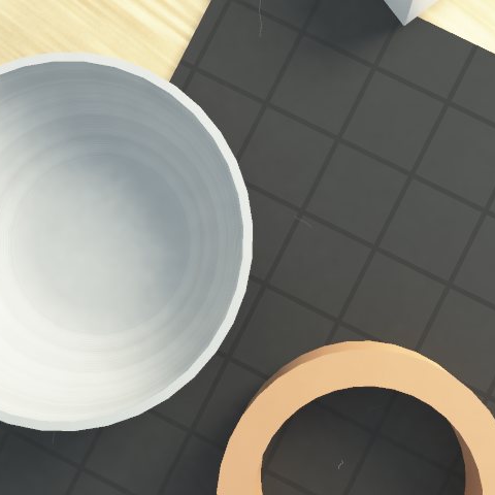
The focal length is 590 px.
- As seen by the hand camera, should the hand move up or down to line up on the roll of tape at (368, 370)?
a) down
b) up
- a)
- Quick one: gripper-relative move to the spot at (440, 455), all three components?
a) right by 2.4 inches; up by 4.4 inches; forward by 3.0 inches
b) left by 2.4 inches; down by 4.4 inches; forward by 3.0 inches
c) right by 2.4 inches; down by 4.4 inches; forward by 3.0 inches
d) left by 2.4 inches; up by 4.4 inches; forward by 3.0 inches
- c)
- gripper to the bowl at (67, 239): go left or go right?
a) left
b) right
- a)
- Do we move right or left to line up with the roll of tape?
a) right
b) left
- a)
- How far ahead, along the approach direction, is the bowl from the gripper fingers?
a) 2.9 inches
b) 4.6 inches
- b)
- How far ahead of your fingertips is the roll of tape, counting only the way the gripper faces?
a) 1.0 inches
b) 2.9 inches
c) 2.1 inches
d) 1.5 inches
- b)
